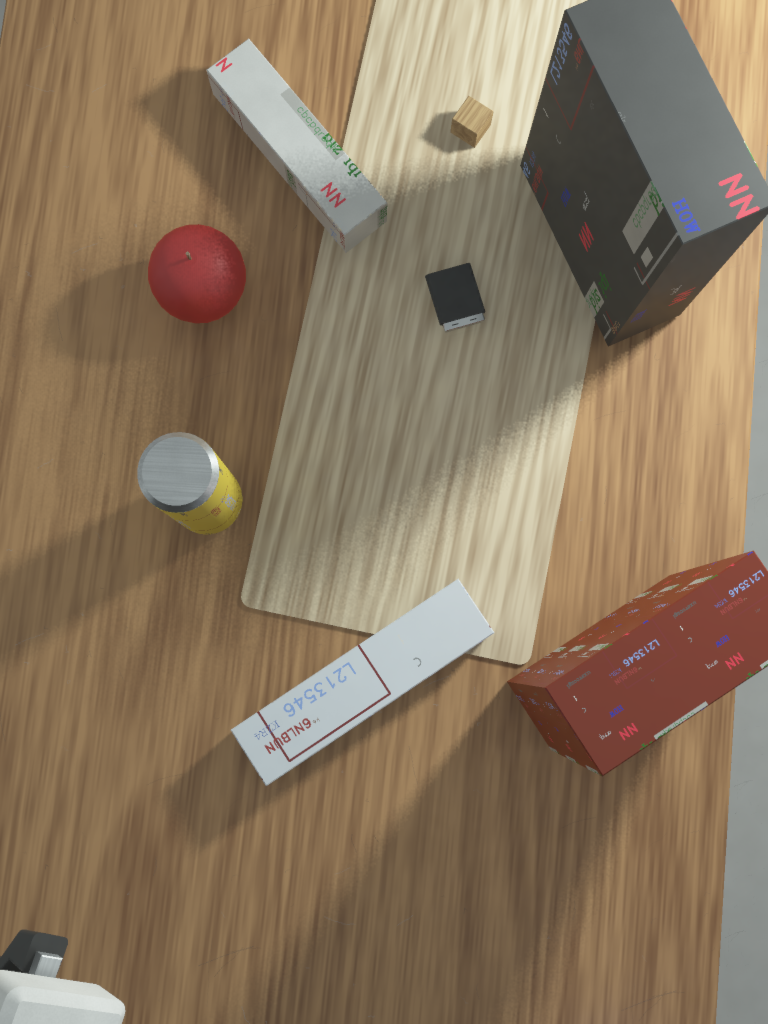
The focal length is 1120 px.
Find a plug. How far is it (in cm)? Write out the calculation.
Location: (456, 297)
Edge pixels: (447, 268), (465, 326)
Size in pixels = √((465 − 447)² + (326 − 268)²) = 61 px
Physical size ≈ 4.8 cm
Depth = focal length × physical size / size in pixels = 1120 × 4.8 / 61 = 88.1 cm
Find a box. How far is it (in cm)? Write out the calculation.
Location: (297, 145)
Edge pixels: (223, 57), (370, 232)
Size in pixels = √((370 − 223)² + (232 − 57)²) = 229 px
Physical size ≈ 17.5 cm
Depth = focal length × physical size / size in pixels = 1120 × 17.5 / 229 = 85.6 cm
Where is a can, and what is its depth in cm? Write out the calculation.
Location: (189, 483)
Edge pixels: (163, 511), (217, 457)
Size in pixels = √((217 − 163)² + (511 − 457)²) = 76 px
Physical size ≈ 4.9 cm
Depth = focal length × physical size / size in pixels = 1120 × 4.9 / 76 = 72.2 cm
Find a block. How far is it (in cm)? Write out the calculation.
Location: (471, 121)
Edge pixels: (460, 138), (482, 104)
Size in pixels = √((482 − 460)² + (138 − 104)²) = 40 px
Physical size ≈ 3.1 cm
Depth = focal length × physical size / size in pixels = 1120 × 3.1 / 40 = 86.8 cm
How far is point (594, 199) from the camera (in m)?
0.76
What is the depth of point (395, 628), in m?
0.80
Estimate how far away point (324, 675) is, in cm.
80.0
